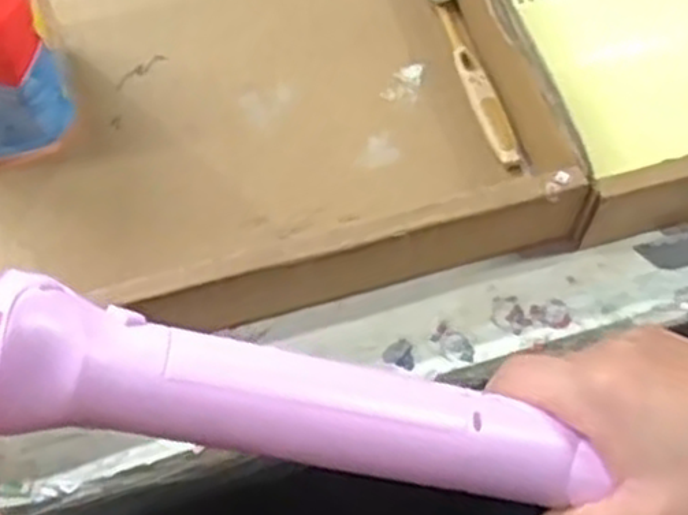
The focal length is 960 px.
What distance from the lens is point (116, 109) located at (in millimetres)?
527

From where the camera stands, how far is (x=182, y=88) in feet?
1.75

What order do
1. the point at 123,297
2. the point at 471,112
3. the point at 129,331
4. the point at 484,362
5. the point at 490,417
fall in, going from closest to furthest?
the point at 129,331, the point at 490,417, the point at 123,297, the point at 484,362, the point at 471,112

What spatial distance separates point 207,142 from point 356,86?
0.09 meters

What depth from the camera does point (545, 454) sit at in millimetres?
371

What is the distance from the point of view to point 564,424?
37.6cm

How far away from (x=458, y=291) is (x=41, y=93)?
22.9cm

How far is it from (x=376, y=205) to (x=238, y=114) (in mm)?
95

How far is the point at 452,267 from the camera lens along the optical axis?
482 millimetres

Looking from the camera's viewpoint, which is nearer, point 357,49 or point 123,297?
point 123,297

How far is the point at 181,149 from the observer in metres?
0.52

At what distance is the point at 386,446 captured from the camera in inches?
14.18

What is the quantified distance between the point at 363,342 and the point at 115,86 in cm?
20.3

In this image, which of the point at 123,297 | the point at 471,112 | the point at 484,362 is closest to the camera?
the point at 123,297

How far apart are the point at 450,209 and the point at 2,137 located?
23.0 centimetres

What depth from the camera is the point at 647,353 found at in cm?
37.7

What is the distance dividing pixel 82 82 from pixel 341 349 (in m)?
0.21

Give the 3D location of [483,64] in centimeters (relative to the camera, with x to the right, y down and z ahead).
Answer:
(7.9, -10.9, 52.9)

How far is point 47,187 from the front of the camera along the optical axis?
0.51 m

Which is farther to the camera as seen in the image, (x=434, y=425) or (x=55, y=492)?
(x=55, y=492)

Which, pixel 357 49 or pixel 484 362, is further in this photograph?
pixel 357 49

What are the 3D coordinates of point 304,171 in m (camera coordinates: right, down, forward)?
(-0.021, -0.047, 0.512)

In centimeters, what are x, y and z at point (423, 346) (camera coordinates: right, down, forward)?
(3.8, 4.1, 47.3)
